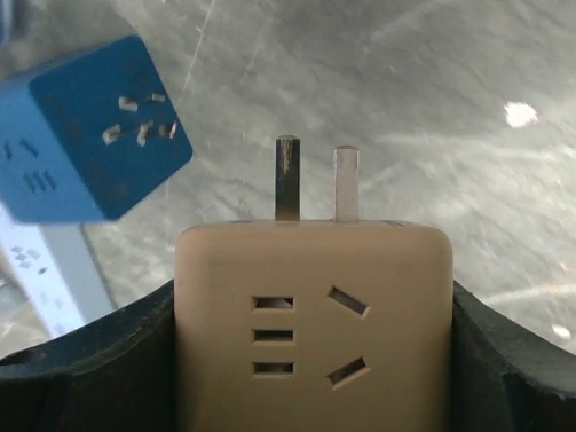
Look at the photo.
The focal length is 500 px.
Relative to the camera, the tan plug sits at a depth of 3.8 in.
